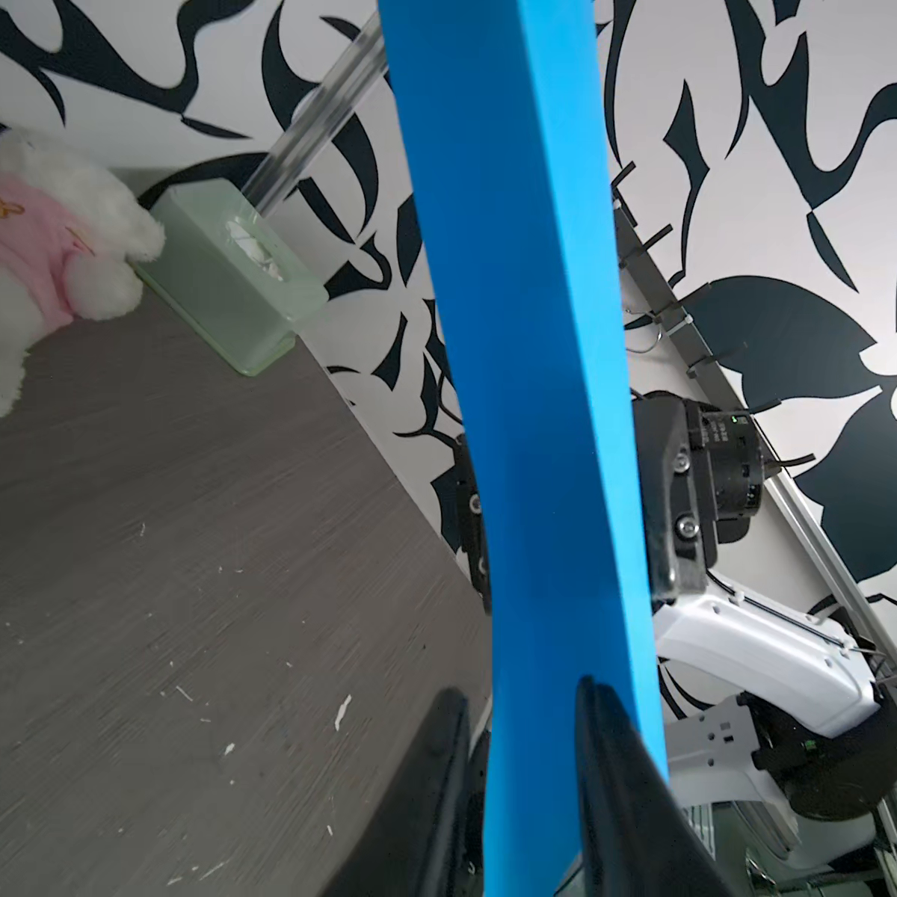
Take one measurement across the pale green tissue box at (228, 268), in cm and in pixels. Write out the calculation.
Real size ≈ 14.6 cm
Opposite edges: (182, 316), (268, 228)
Size in the image = sqrt((268 - 182)^2 + (316 - 228)^2) = 123 px
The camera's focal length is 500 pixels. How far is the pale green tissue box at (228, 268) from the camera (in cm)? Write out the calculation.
Depth = focal length * real size / size in the image = 500 * 14.6 / 123 = 59.3 cm
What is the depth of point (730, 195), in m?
0.599
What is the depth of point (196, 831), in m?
0.376
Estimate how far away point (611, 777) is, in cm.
7.1
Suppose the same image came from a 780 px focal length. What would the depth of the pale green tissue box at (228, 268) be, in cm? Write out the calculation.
Depth = focal length * real size / size in the image = 780 * 14.6 / 123 = 92.6 cm
